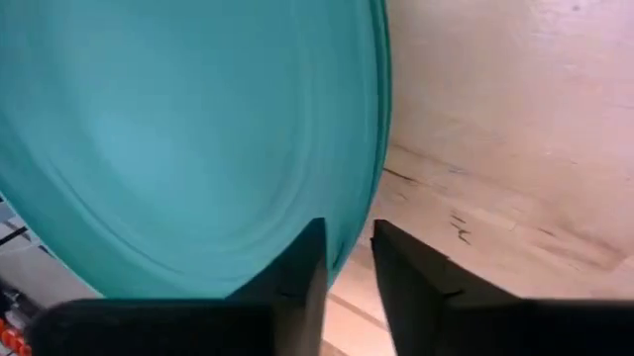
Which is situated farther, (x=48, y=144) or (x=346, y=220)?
(x=48, y=144)

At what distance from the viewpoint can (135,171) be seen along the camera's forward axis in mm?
203

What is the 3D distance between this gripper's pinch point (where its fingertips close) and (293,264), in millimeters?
41

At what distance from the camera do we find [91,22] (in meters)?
0.17

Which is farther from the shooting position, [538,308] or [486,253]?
[486,253]

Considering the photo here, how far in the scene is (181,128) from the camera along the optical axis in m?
0.17

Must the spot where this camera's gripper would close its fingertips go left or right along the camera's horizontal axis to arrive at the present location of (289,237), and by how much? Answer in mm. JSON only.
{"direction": "left", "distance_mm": 27}

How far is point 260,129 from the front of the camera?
0.512 ft

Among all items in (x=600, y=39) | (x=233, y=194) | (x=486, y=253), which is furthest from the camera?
(x=233, y=194)

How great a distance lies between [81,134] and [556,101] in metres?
0.26

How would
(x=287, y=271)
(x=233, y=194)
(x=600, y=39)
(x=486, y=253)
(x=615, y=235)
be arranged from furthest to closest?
(x=233, y=194), (x=486, y=253), (x=615, y=235), (x=600, y=39), (x=287, y=271)

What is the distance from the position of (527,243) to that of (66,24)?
0.850ft

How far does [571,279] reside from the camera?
13.4 cm

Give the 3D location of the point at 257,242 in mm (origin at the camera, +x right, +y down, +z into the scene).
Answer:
(-36, 35, 181)

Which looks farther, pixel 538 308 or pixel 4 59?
pixel 4 59

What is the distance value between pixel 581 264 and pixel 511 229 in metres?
0.03

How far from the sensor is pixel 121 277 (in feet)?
0.69

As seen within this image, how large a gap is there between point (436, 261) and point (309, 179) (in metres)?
0.09

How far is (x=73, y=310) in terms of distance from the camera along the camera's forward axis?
35mm

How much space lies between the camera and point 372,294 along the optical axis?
18.2 centimetres

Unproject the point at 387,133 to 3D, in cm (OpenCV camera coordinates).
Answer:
(2.9, -2.0, 13.8)

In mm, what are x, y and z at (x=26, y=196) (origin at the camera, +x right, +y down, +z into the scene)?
(-191, 10, 206)

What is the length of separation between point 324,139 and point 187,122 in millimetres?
79

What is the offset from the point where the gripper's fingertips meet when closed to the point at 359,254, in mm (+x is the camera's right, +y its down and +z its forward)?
(10, 22, 65)

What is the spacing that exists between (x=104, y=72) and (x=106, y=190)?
0.255ft

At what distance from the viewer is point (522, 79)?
112mm

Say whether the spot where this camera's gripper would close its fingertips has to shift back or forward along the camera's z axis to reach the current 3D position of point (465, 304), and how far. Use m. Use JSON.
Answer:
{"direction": "back", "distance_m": 0.054}
